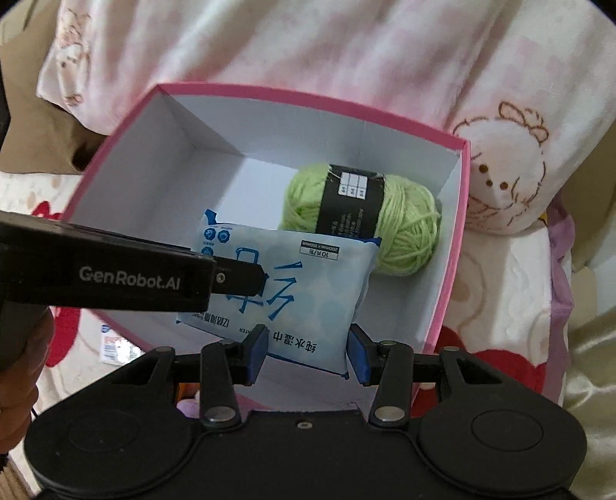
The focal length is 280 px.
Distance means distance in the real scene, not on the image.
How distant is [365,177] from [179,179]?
0.700 ft

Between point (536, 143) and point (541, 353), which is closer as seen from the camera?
point (536, 143)

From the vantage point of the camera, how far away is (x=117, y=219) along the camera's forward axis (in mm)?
233

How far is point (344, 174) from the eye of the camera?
0.197 m

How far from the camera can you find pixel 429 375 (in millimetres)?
83

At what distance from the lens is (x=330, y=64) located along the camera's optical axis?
0.183 meters

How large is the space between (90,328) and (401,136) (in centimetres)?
36.0

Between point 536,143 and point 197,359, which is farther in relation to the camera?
point 536,143

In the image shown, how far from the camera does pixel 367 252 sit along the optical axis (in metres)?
0.128

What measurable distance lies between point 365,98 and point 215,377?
0.707 ft

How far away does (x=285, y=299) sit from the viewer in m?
0.131

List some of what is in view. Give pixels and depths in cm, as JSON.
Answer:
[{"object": "soft bedding", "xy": [511, 277], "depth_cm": 23.1}]

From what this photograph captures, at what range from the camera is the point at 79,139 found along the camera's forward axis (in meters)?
0.274

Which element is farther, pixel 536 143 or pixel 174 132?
pixel 174 132

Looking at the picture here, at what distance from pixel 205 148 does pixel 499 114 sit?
0.298m

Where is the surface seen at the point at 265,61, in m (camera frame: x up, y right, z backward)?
(0.171, -0.034, -0.195)

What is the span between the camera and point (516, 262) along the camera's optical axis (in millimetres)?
234

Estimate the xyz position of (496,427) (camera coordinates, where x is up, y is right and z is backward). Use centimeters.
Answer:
(-3.5, 4.2, -4.5)
